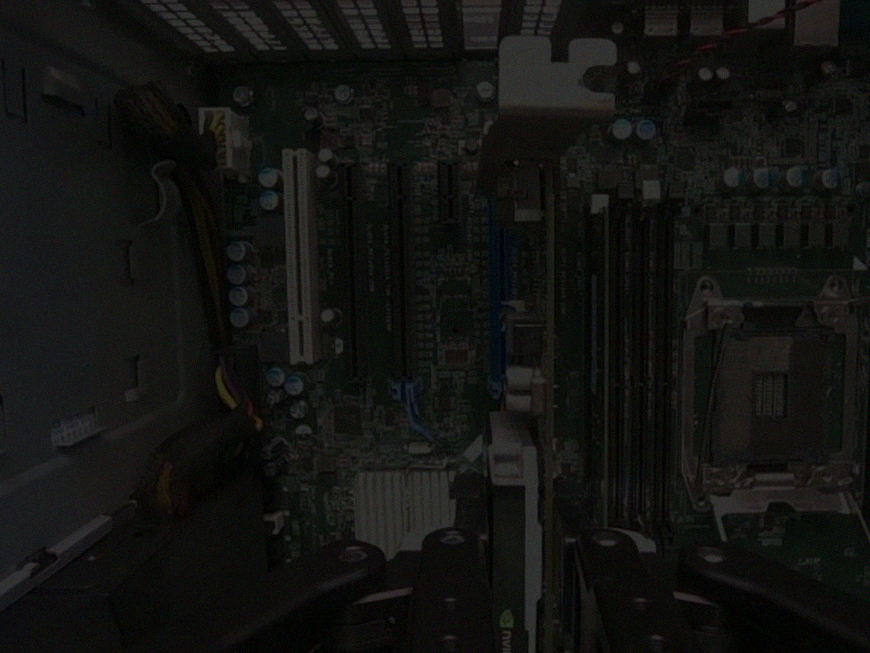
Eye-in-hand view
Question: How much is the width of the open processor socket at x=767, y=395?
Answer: 7.7 cm

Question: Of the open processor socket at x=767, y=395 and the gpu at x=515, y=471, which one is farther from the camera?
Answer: the open processor socket

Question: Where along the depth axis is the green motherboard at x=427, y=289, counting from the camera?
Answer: 25.3 cm

